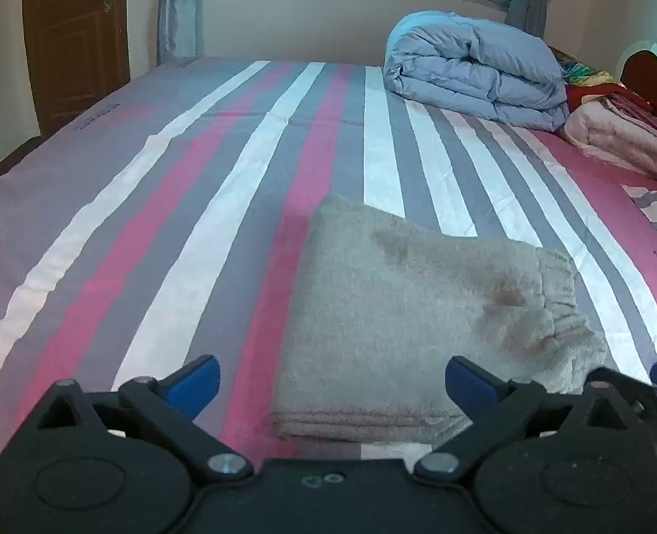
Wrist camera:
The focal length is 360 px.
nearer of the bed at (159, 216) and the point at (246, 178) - the bed at (159, 216)
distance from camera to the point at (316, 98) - 77 centimetres
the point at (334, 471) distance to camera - 6 centimetres
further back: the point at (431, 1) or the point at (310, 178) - the point at (431, 1)
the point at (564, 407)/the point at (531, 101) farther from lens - the point at (531, 101)
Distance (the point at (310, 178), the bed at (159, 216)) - 20 centimetres
